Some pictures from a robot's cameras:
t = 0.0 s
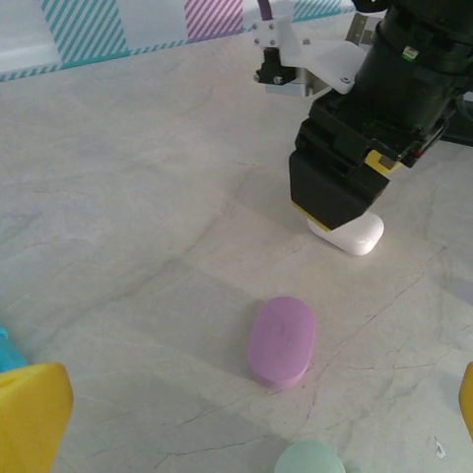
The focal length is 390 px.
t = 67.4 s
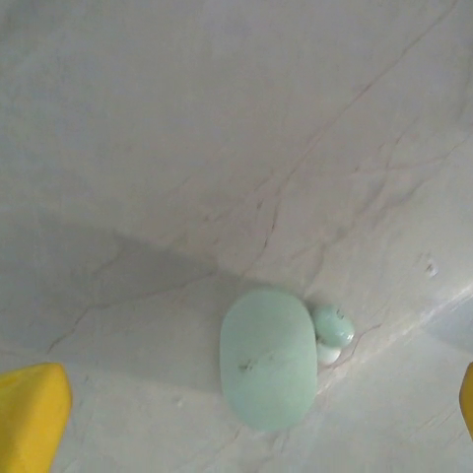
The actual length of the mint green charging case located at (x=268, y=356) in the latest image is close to 60 mm.
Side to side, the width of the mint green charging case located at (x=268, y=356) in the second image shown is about 40 mm.
